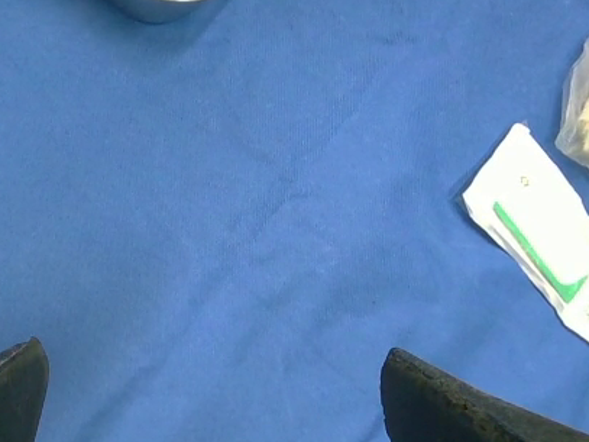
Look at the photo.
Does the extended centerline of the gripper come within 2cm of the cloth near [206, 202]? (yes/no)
no
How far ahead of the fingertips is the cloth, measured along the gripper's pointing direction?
11.4cm
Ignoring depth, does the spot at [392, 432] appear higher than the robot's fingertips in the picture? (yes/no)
no
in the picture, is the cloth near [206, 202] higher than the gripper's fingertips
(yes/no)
yes
